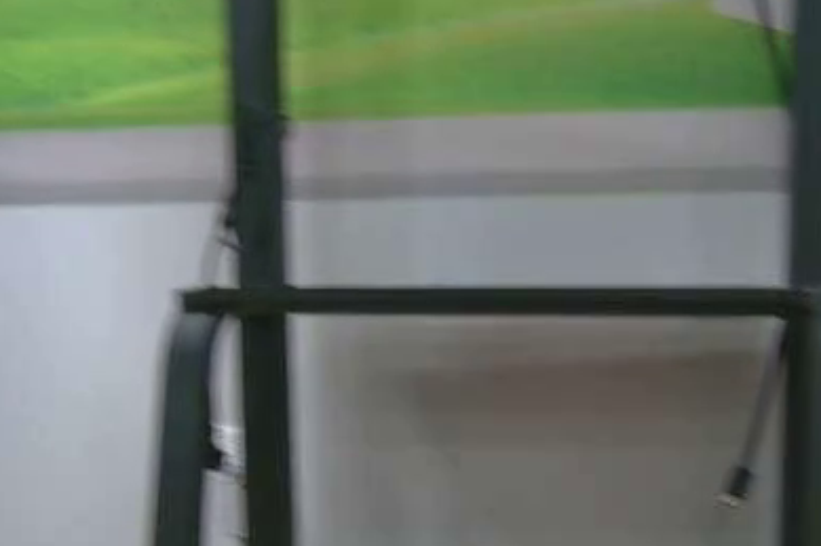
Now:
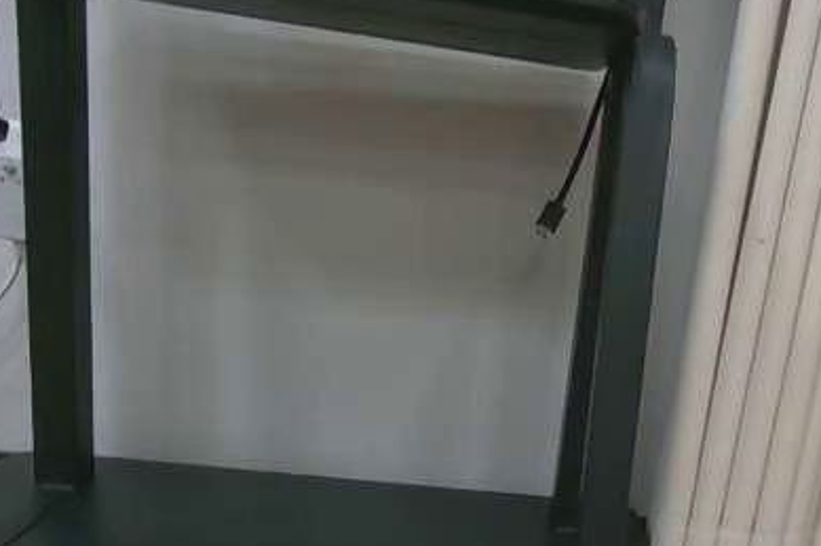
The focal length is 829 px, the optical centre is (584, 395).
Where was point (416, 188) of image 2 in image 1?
[597, 449]
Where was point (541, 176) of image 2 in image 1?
[721, 422]
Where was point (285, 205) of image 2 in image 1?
[473, 477]
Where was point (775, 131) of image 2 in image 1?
out of view
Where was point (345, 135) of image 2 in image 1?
[525, 405]
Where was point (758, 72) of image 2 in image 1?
out of view
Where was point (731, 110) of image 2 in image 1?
out of view
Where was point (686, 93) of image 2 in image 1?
out of view
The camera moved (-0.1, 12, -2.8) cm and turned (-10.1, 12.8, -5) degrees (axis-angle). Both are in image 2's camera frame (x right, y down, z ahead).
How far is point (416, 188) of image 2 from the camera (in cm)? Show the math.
Same point in image 1: (597, 449)
Lens distortion: small
Corrected for the turn = (597, 449) rotated by (10.1, -12.8, 5) degrees = (410, 294)
Parallax in y = 294 - 188 = 106 px
Pixels from centre = 294 - 395 = -101 px
Depth = (focal length * move down - pixels from centre * move ahead) / parallax = (829 * 12 - (-101) * (-2.8)) / 106 = (9948 - 282.8) / 106 = 9665.2 / 106 = 91.2 cm
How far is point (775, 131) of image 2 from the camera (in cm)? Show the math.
Same point in image 1: out of view, so can't triangulate
Depth: about 76.1 cm
